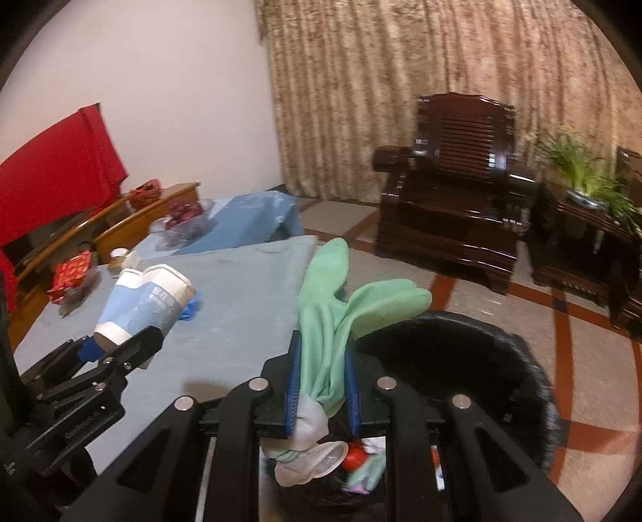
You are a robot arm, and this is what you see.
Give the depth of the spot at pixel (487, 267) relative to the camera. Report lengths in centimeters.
101.6
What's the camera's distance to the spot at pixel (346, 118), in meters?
1.878
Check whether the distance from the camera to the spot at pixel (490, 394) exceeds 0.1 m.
Yes
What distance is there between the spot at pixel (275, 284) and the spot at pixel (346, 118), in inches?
79.4
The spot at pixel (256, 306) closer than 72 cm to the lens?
Yes
